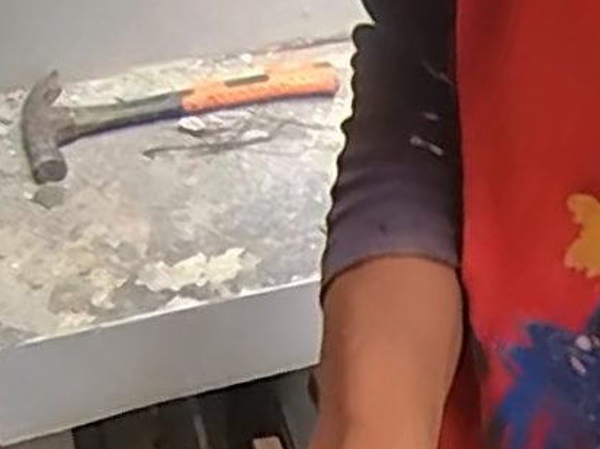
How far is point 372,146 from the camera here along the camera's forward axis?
0.361m

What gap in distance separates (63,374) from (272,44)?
16.74 inches

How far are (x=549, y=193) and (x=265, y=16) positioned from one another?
796 millimetres

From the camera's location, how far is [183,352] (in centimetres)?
86.4

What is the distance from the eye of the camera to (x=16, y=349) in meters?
0.778

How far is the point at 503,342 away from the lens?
30.3 centimetres

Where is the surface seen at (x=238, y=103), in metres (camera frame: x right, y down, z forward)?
(-0.061, -0.122, 0.979)

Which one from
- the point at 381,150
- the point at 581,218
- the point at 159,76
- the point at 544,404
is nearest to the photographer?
the point at 581,218

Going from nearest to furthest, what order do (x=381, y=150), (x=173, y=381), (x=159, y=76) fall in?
(x=381, y=150) < (x=173, y=381) < (x=159, y=76)

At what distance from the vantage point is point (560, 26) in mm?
256

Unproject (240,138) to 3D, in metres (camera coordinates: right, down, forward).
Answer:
(-0.058, -0.084, 0.954)

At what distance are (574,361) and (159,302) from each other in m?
0.564

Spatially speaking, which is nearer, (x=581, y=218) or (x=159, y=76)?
(x=581, y=218)

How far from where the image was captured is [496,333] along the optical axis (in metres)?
0.304

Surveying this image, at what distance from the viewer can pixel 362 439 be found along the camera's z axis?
270mm

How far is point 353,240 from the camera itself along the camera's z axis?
1.083 feet

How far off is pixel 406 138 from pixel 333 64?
67.3 centimetres

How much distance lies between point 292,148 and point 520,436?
0.656m

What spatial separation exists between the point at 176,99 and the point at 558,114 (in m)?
0.726

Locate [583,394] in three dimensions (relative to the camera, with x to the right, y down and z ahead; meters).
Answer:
(0.086, 0.052, 0.284)

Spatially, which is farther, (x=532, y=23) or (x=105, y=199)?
(x=105, y=199)

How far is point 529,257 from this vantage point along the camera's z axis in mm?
284

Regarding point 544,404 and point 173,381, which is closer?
point 544,404
